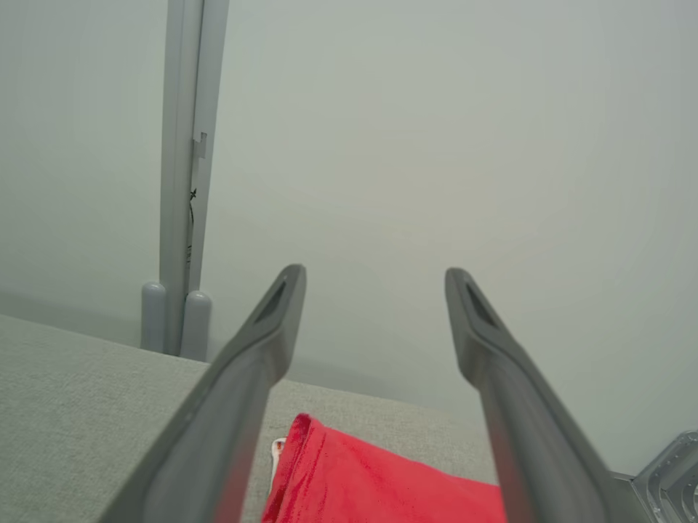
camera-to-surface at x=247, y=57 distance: 441 millimetres.
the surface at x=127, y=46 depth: 443 millimetres.
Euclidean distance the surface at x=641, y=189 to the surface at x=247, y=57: 557 millimetres.
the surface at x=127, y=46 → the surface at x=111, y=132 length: 113 millimetres.
